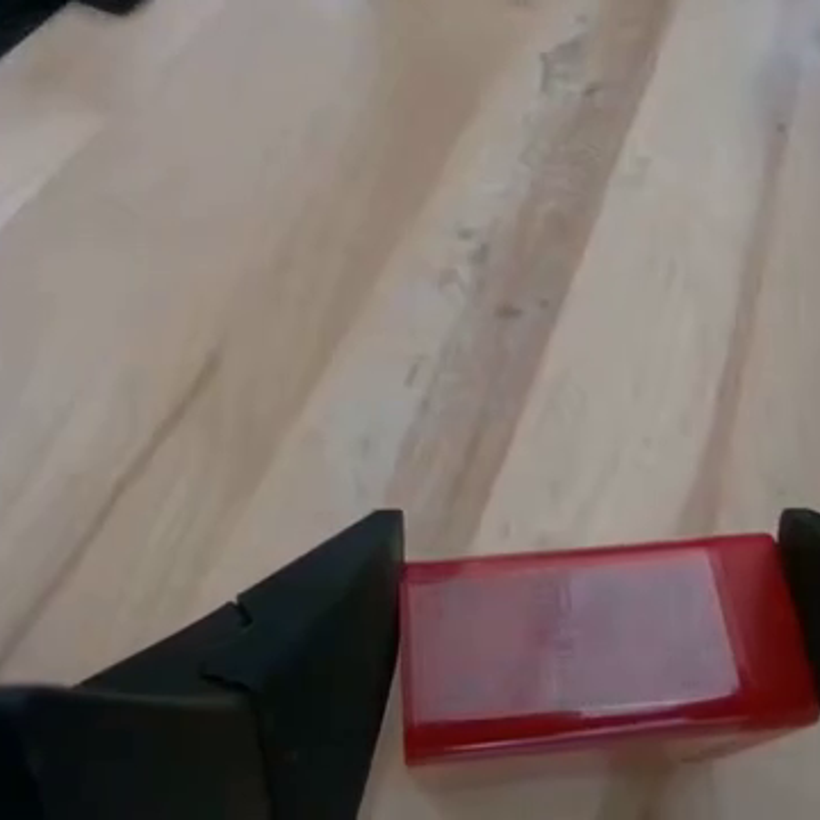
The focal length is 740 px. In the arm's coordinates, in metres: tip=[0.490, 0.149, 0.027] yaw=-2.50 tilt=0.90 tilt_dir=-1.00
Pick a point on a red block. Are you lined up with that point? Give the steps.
Red block: at (597, 650)
Going straight down, the gripper lands at: (592, 539)
Error right in the picture ≈ -0.001 m
Error up in the picture ≈ -0.018 m
Picture right, in the arm's axes = (cos(yaw), sin(yaw)) = (cos(-2.50), sin(-2.50)) = (-0.801, -0.598)
Picture up, in the arm's axes = (-sin(yaw), cos(yaw)) = (0.598, -0.801)
Move = error right × picture right + error up × picture up = -0.001 × (-0.801, -0.598) + (-0.018) × (0.598, -0.801) = (-0.010, 0.015) m
New position = tip + move = (0.490, 0.149) + (-0.010, 0.015) = (0.480, 0.164) m
Length of the move = √((-0.010)² + 0.015²) = 0.018 m
Lined up (within 0.02 m)? 0.018 < 0.02, so yes
